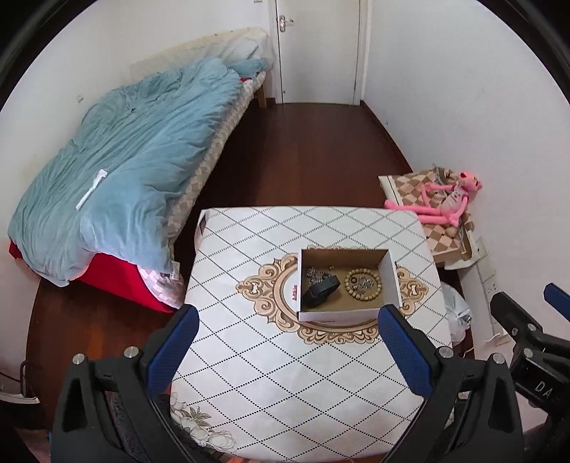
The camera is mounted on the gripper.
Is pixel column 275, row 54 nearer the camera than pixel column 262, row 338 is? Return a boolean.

False

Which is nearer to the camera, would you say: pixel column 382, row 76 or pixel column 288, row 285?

Pixel column 288, row 285

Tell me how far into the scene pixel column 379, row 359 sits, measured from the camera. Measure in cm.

34.1 centimeters

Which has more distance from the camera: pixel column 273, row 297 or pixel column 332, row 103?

Pixel column 332, row 103

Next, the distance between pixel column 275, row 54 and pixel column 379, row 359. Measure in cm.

241.8 centimeters

